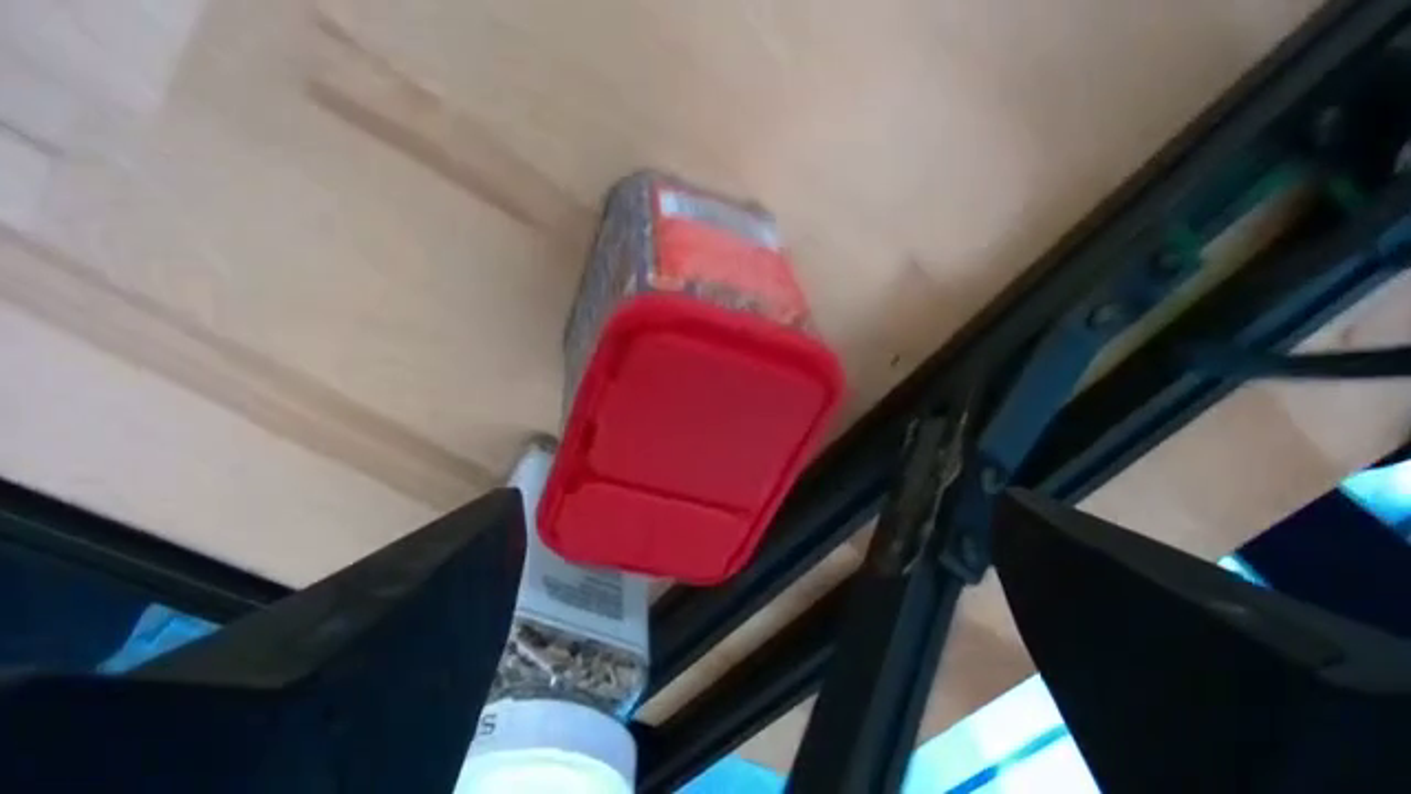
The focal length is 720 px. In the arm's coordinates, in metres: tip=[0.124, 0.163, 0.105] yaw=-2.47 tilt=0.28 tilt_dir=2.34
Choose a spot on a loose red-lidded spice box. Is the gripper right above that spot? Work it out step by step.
Loose red-lidded spice box: pixel (686, 444)
Where the gripper would land: (752, 381)
Gap right in the image ≈ -0.012 m
Gap up in the image ≈ -0.016 m
Image right, in the arm's axes = (cos(yaw), sin(yaw)) = (cos(-2.47), sin(-2.47)) = (-0.783, -0.622)
Image up, in the arm's axes = (-sin(yaw), cos(yaw)) = (0.622, -0.783)
Move = gap right * image right + gap up * image up = -0.012 * (-0.783, -0.622) + (-0.016) * (0.622, -0.783) = (-0.001, 0.020) m
Goal = tip + move = (0.124, 0.163) + (-0.001, 0.020) = (0.123, 0.183) m
Length of the move = sqrt((-0.001)^2 + 0.020^2) = 0.02002 m
Lined up (within 0.02 m)? 0.02002 >= 0.02, so no
